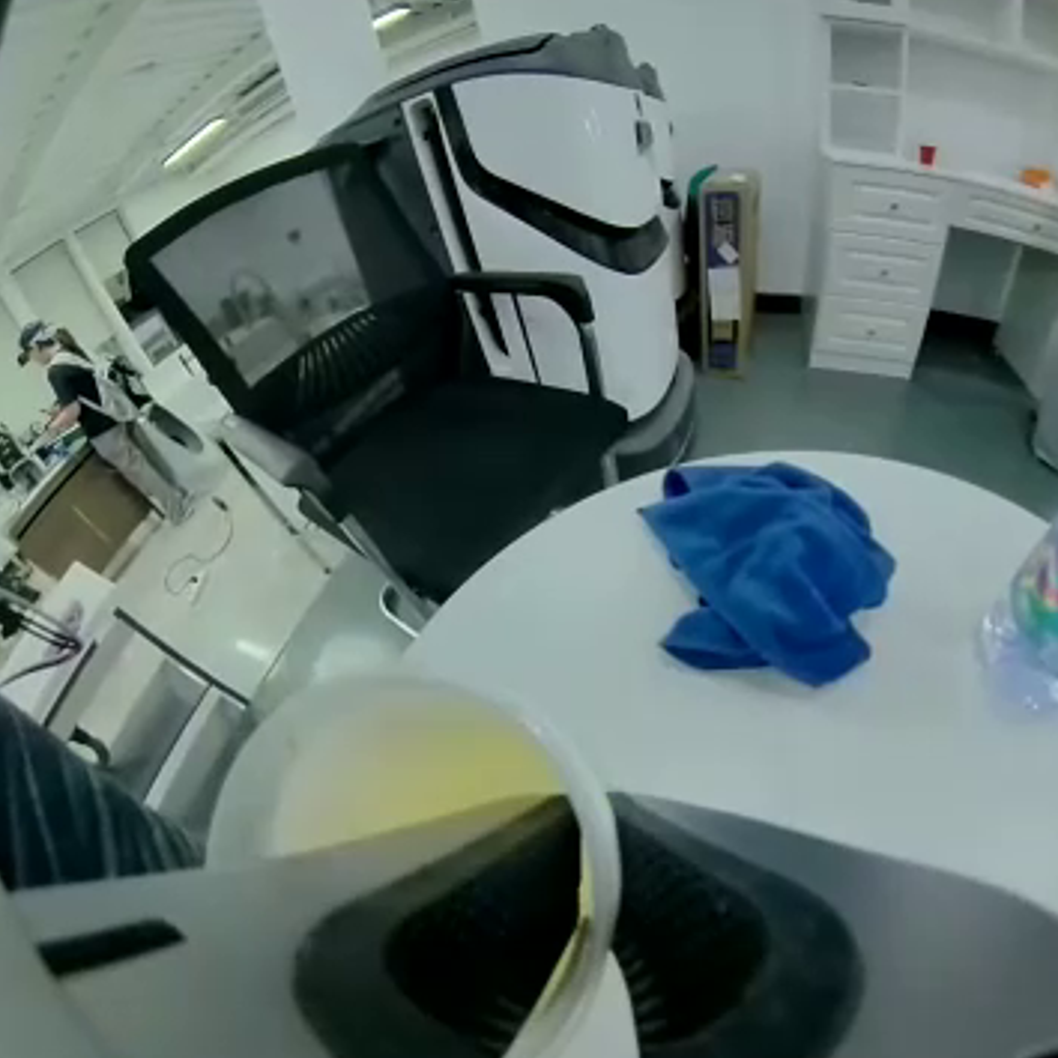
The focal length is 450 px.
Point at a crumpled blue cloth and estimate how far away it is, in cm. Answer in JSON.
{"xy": [772, 566], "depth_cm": 19.6}
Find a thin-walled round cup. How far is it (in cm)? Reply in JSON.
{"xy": [401, 796], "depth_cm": 12.5}
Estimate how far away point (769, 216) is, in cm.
153.6
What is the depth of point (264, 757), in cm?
12.1
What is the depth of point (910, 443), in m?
1.214
